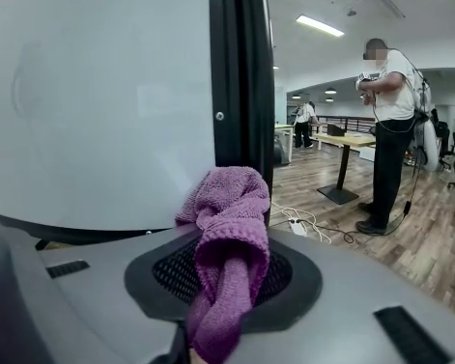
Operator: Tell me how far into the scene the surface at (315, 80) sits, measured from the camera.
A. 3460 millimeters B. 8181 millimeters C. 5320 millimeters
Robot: A.
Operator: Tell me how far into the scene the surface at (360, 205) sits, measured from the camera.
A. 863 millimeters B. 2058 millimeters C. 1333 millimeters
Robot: C.
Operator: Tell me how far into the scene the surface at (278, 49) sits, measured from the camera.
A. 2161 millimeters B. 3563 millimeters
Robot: B.
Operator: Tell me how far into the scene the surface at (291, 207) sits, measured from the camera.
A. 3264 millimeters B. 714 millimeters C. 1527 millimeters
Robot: C.
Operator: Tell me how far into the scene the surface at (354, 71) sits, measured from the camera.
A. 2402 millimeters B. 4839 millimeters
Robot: A.
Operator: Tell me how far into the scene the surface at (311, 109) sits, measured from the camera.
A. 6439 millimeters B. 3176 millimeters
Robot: B.
